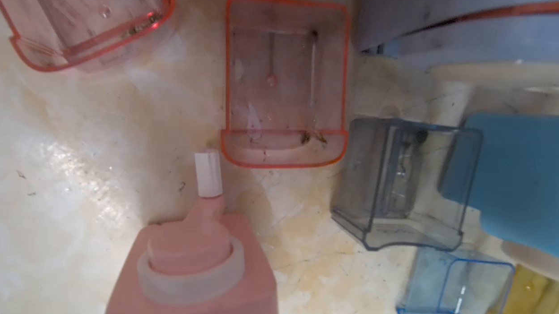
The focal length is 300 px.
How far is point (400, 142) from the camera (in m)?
0.174
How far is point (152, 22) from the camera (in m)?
0.132
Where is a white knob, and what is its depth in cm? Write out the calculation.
Position in the image: (207, 159)
Endpoints: (206, 150), (210, 197)
Size in the image = √((210 − 206)² + (197 − 150)²) = 47 px
Real size ≈ 2.1 cm
Depth = focal length × real size / size in the image = 300 × 2.1 / 47 = 13.4 cm
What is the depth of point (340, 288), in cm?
19.4
